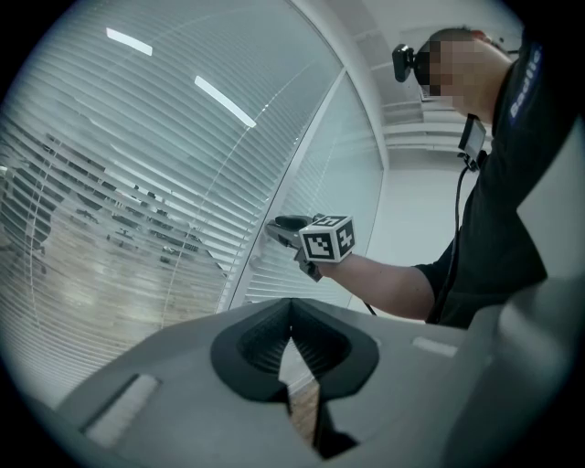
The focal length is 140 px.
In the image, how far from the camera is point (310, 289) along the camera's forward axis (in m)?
0.561

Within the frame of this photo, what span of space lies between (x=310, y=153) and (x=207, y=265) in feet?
1.554

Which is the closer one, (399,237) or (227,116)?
(227,116)

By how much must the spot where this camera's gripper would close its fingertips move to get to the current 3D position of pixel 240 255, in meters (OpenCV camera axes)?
(-0.143, 0.006, 0.237)

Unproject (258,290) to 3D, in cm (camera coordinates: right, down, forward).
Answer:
(-10.2, 17.2, 38.9)

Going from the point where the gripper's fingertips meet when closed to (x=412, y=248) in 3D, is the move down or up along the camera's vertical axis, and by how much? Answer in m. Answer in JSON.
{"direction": "down", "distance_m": 0.069}

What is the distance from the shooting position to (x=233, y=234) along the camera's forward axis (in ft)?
1.082

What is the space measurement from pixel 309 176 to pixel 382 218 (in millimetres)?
999

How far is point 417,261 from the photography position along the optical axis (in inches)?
33.28

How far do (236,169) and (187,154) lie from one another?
11.5 centimetres

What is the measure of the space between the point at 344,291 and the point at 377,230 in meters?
0.598

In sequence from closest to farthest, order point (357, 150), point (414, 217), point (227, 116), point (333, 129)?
point (227, 116) < point (333, 129) < point (357, 150) < point (414, 217)

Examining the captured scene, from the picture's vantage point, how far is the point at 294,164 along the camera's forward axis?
1.287 ft

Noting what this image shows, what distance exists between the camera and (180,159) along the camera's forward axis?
216 mm

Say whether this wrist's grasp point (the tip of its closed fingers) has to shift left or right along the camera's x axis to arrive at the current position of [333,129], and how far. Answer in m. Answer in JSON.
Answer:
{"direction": "right", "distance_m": 0.173}

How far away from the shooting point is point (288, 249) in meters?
0.445

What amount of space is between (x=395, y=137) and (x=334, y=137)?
1204mm

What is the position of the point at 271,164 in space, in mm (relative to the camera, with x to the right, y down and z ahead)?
(-60, -192, 364)

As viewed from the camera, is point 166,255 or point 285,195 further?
point 285,195

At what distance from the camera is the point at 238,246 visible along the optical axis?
341 mm

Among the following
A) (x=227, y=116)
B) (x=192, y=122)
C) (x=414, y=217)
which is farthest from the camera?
(x=414, y=217)

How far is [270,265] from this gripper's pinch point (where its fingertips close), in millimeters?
309

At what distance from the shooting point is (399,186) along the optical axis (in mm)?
1165

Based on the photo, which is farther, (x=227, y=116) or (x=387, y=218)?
(x=387, y=218)

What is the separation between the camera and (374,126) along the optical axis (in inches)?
32.59

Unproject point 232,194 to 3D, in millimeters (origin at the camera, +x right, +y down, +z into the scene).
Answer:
(-145, -94, 312)

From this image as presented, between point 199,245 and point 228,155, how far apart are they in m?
0.219
